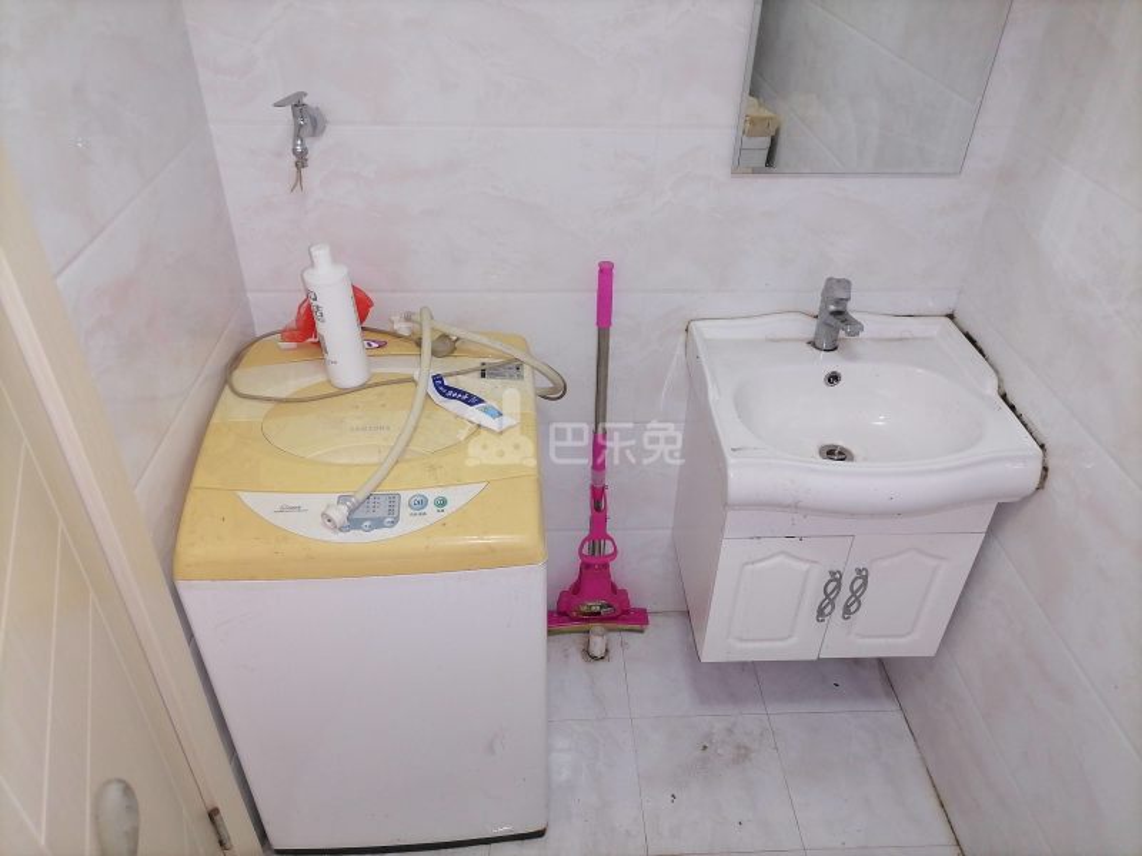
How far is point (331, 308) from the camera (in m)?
1.32
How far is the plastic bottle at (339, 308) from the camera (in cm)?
135.3
